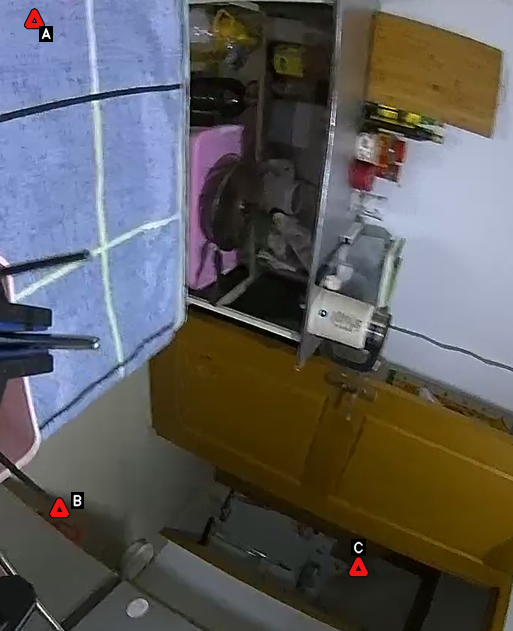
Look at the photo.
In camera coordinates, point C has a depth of 3.24 m.
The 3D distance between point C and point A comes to 3.90 m.
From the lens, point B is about 1.66 m away.
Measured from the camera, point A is 0.28 m away.
